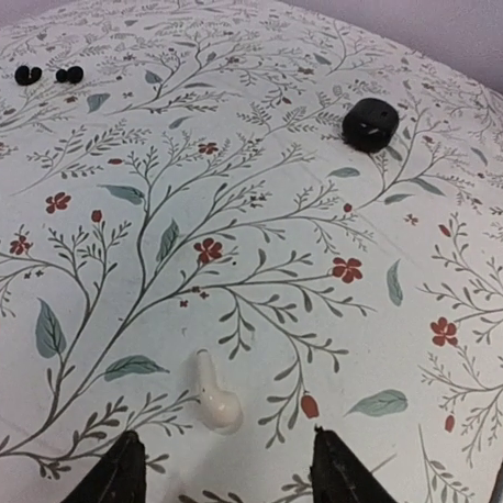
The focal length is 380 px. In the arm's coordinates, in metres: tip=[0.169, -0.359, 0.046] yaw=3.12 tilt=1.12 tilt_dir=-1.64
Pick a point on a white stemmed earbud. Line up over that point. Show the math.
White stemmed earbud: at (221, 405)
Spot straight below the gripper: (218, 466)
Gap right in the image ≈ 0.000 m
Gap up in the image ≈ 0.024 m
Image right, in the arm's axes = (cos(yaw), sin(yaw)) = (cos(3.12), sin(3.12)) = (-1.000, 0.022)
Image up, in the arm's axes = (-sin(yaw), cos(yaw)) = (-0.022, -1.000)
Move = gap right × image right + gap up × image up = 0.000 × (-1.000, 0.022) + 0.024 × (-0.022, -1.000) = (-0.001, -0.024) m
Goal = tip + move = (0.169, -0.359) + (-0.001, -0.024) = (0.168, -0.383) m
Length of the move = √((-0.001)² + (-0.024)²) = 0.024 m
Lined up before the move (within 0.02 m)? 0.024 ≥ 0.02, so no
